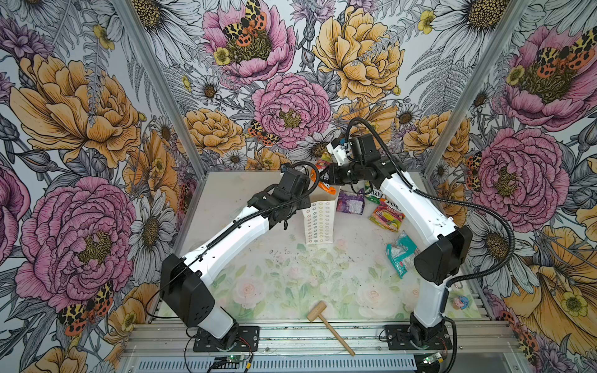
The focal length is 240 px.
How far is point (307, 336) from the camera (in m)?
0.77
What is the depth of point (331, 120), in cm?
105.0
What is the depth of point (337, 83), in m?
0.93
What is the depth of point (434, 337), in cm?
69.3
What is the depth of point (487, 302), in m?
0.88
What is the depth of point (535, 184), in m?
0.69
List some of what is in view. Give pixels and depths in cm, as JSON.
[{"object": "wooden mallet", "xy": [317, 310], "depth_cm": 79.3}]
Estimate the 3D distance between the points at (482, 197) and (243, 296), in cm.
96.4
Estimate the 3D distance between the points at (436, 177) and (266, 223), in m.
1.03
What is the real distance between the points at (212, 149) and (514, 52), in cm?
122.7
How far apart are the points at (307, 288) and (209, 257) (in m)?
0.51
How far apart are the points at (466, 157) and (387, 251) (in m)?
0.52
